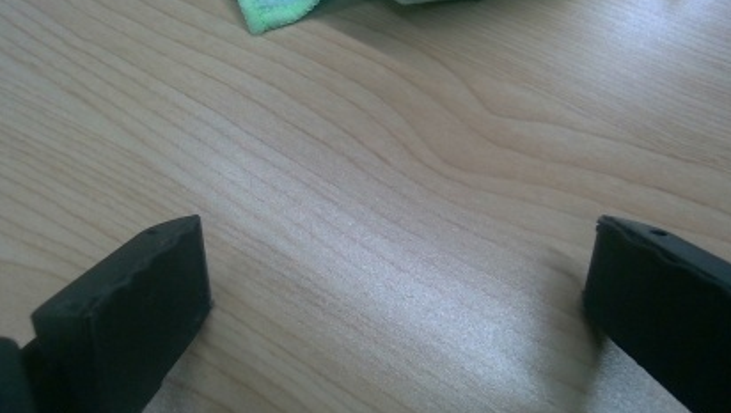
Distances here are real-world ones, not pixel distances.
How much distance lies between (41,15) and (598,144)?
20.4 centimetres

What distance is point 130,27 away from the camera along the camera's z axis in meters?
0.142

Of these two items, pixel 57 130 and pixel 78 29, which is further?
pixel 78 29

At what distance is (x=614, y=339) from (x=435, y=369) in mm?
38

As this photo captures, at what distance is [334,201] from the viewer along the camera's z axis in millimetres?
110

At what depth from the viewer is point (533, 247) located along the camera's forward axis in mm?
103

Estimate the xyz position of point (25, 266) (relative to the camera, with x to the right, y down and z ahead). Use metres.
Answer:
(-0.090, 0.016, 0.101)

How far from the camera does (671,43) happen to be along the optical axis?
0.137 metres

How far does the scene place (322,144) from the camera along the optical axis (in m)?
0.118

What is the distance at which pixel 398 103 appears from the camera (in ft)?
0.412

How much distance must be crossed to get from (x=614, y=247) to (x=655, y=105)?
0.259 feet

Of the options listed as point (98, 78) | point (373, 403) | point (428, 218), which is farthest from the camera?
point (98, 78)

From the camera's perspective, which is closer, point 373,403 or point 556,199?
point 373,403

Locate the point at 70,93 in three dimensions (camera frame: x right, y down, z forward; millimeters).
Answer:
(-99, -38, 128)

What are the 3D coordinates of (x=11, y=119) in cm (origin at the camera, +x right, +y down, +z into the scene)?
(-11.4, -2.8, 12.3)

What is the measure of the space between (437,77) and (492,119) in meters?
0.024

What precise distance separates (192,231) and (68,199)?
0.209 feet

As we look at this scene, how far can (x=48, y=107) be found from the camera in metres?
0.125

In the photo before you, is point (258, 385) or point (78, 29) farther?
point (78, 29)

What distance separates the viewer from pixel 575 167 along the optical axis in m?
0.115

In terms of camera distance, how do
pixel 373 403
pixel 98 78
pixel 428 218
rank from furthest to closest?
pixel 98 78
pixel 428 218
pixel 373 403

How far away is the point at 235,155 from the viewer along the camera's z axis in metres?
0.117
